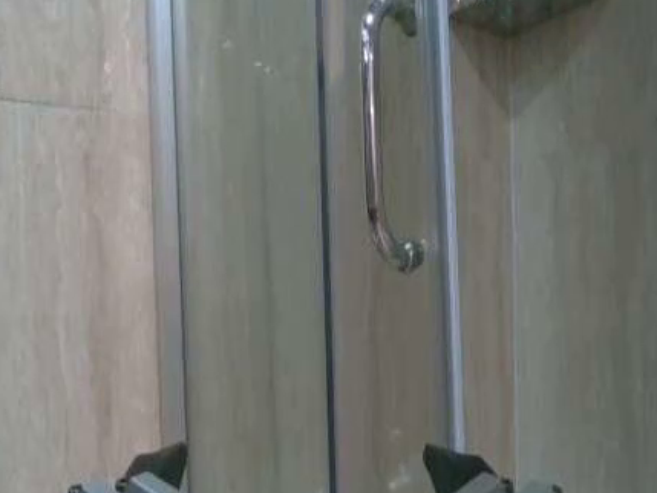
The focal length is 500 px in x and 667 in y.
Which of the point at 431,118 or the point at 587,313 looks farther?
the point at 587,313

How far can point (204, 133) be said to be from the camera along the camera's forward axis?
0.677 metres

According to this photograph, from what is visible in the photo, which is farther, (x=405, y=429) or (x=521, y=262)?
(x=521, y=262)

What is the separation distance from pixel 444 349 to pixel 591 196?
0.876 m

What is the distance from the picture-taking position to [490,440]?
119.7 cm

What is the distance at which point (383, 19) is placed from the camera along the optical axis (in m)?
0.389

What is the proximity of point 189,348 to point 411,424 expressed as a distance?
42.7cm

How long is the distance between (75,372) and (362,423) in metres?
0.455

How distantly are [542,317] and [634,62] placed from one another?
43.0 cm

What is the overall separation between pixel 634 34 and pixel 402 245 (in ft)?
2.960

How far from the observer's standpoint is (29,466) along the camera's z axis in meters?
0.618

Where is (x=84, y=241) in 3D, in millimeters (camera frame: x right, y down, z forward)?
(-341, -6, 672)

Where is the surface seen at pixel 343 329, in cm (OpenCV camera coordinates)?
(1.2, 5.3, 42.1)

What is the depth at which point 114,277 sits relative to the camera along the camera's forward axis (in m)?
0.692

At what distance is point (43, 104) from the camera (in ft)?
2.130

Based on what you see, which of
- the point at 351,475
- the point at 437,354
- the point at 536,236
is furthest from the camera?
the point at 536,236

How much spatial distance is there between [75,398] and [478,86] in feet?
3.226

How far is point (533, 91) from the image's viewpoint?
3.991 ft

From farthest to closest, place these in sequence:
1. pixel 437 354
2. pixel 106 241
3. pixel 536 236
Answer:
pixel 536 236 → pixel 106 241 → pixel 437 354

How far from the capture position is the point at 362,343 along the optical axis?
406 mm

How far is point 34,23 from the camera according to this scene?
25.53 inches

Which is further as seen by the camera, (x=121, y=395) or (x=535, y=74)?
(x=535, y=74)

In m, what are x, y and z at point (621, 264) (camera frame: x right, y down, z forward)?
(0.584, 0.029, 1.058)
